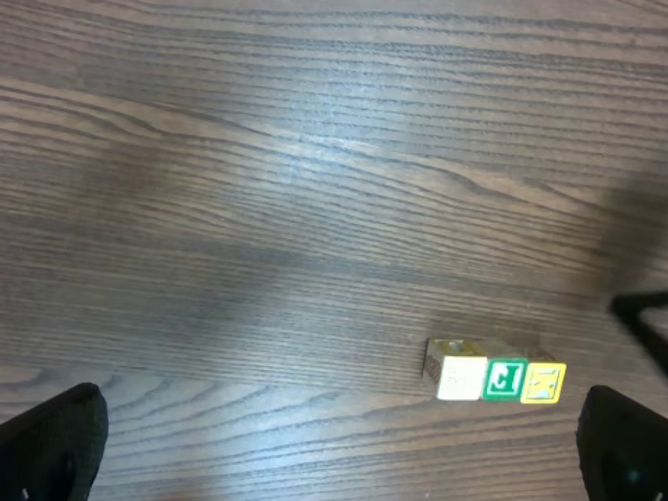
true distance point (430, 162) to point (82, 415) (inches):
9.6
camera-nearest of point (554, 137) and point (533, 473):
point (554, 137)
proximity winner point (523, 259) vs point (82, 415):
point (82, 415)
farther object (point (649, 422) | point (284, 361)):
point (284, 361)
sensor-to-point (430, 162) distance (inches):
11.2
point (284, 361)–point (554, 137) distance (inches):
9.1
